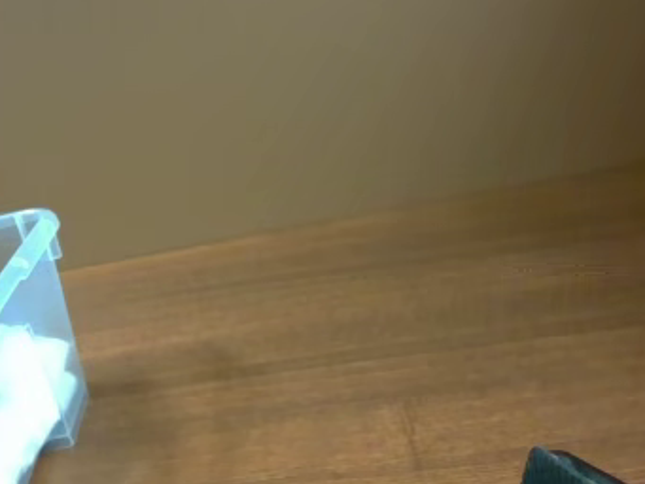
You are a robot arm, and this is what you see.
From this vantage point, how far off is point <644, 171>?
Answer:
24.8in
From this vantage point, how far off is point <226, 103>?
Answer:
22.3in
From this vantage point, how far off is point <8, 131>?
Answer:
21.6in
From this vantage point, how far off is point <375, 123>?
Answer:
23.5in
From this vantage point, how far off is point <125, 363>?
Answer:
17.9in
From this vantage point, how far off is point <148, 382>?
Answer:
17.0in
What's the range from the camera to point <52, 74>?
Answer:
20.9in
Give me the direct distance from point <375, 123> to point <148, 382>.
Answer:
12.7in
